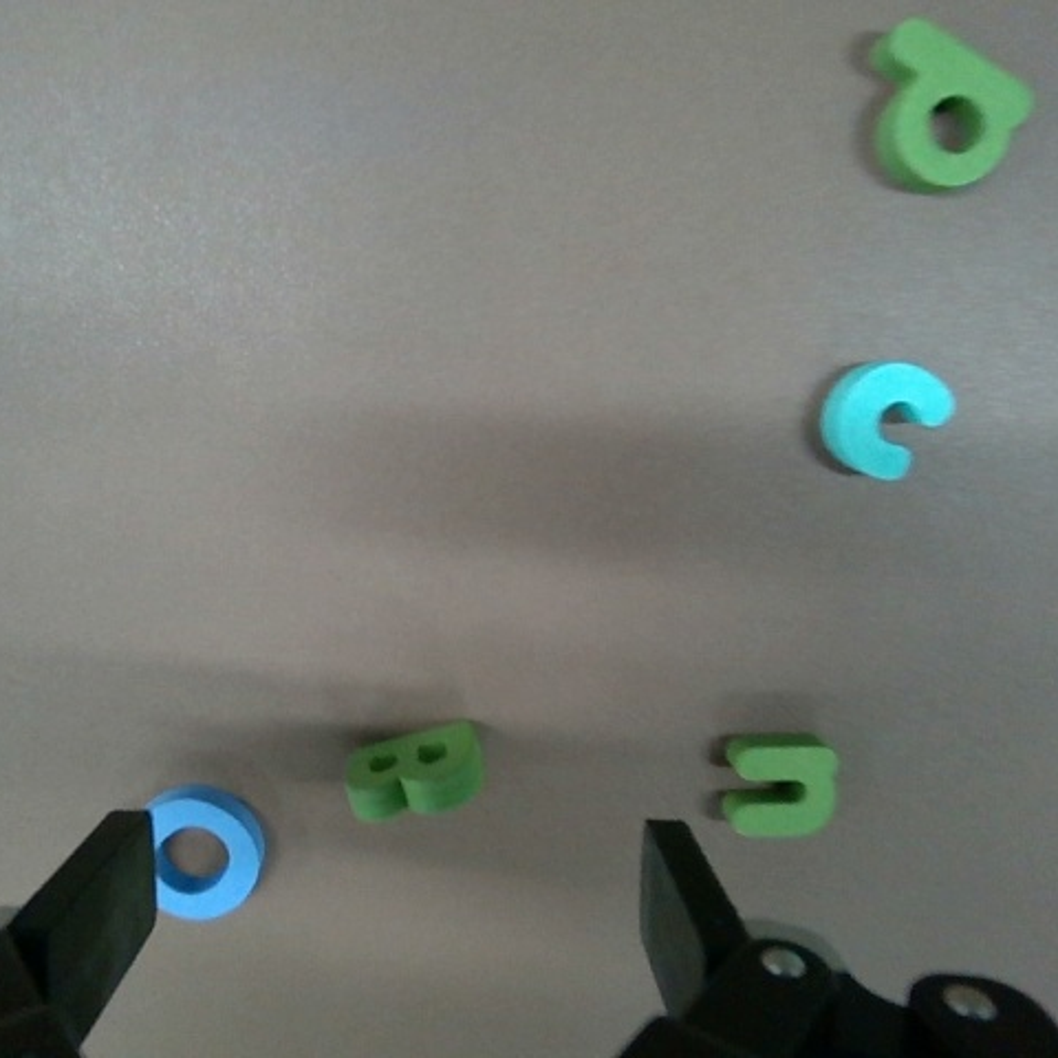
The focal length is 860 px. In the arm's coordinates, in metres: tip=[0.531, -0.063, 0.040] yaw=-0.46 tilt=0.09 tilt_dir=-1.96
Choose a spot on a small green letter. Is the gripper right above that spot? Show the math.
Small green letter: at (942, 76)
Spot straight below the gripper: (404, 800)
Error right in the image ≈ 0.113 m
Error up in the image ≈ 0.150 m
Image right, in the arm's axes = (cos(yaw), sin(yaw)) = (cos(-0.46), sin(-0.46)) = (0.896, -0.444)
Image up, in the arm's axes = (-sin(yaw), cos(yaw)) = (0.444, 0.896)
Move = error right × image right + error up × image up = 0.113 × (0.896, -0.444) + 0.150 × (0.444, 0.896) = (0.168, 0.084) m
Goal = tip + move = (0.531, -0.063) + (0.168, 0.084) = (0.699, 0.021) m
Length of the move = √(0.168² + 0.084²) = 0.188 m
Lined up (within 0.02 m)? 0.188 ≥ 0.02, so no
